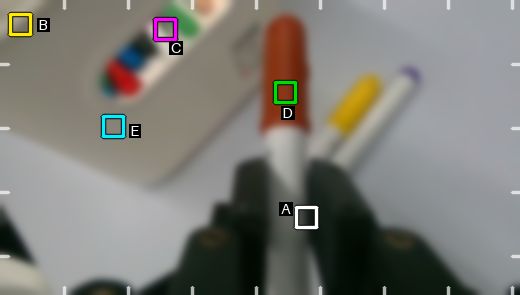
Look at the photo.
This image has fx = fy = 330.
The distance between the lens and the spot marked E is 16.6 centimetres.
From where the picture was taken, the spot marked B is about 10.9 centimetres away.
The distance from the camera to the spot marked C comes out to 28.6 centimetres.
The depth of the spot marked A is 9.2 centimetres.
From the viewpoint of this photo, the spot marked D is 11.4 centimetres away.
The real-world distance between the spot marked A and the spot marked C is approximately 24.8 centimetres.
